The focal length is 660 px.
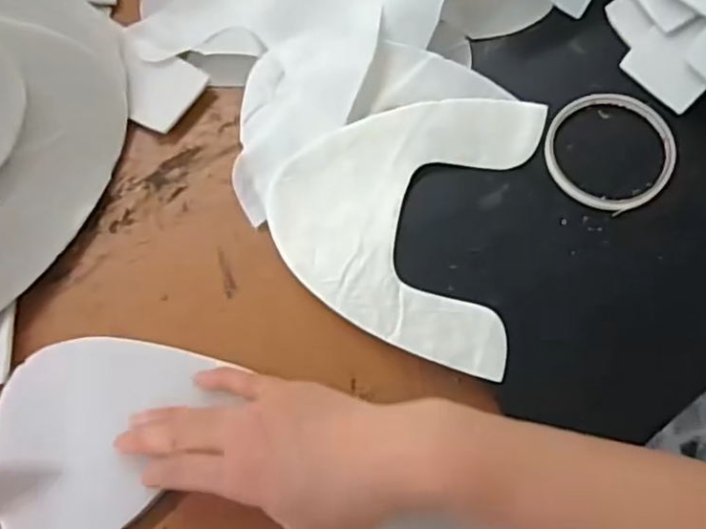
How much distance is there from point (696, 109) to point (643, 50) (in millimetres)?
58

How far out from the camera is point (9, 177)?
0.43 metres

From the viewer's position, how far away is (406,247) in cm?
42.3

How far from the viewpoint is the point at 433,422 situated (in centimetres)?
32.7

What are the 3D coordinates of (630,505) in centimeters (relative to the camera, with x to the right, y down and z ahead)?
(13.3, 11.6, 31.1)

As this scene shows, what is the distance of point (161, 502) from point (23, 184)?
221 millimetres

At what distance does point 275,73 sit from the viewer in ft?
1.52

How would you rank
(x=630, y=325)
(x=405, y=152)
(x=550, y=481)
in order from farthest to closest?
(x=405, y=152)
(x=630, y=325)
(x=550, y=481)

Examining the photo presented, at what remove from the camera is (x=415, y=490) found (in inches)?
12.35

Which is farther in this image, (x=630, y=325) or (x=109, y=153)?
(x=109, y=153)

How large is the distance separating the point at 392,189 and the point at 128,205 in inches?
7.26

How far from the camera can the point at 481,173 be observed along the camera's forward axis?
438 mm

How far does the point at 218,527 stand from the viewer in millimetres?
393

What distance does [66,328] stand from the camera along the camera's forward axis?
1.443 feet

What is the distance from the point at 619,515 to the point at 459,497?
0.08 metres

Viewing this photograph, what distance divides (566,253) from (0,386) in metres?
0.37

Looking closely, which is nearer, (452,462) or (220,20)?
(452,462)

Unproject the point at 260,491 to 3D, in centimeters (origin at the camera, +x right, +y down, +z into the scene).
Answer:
(-4.6, 11.4, 33.5)

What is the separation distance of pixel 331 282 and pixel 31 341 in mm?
195

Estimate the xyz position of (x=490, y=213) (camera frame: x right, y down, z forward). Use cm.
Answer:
(9.0, -3.3, 42.8)

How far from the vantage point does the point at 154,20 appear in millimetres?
503

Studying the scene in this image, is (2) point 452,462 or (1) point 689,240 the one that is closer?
(2) point 452,462

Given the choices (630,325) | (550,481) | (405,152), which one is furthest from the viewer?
(405,152)
